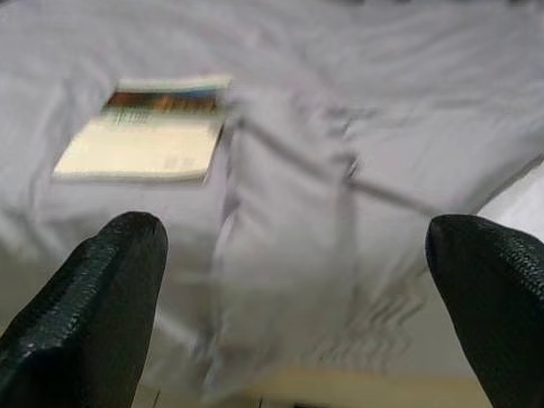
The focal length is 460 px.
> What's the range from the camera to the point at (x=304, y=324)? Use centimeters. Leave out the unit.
46.4
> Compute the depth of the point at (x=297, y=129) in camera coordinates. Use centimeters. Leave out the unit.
55.5
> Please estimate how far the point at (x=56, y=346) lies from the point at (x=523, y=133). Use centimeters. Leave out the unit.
65.2
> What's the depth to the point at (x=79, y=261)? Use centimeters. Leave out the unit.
7.3
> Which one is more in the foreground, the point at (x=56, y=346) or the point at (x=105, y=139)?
point at (x=56, y=346)
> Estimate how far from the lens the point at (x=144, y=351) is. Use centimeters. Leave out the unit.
8.6
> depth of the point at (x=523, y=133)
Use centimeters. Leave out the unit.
59.4
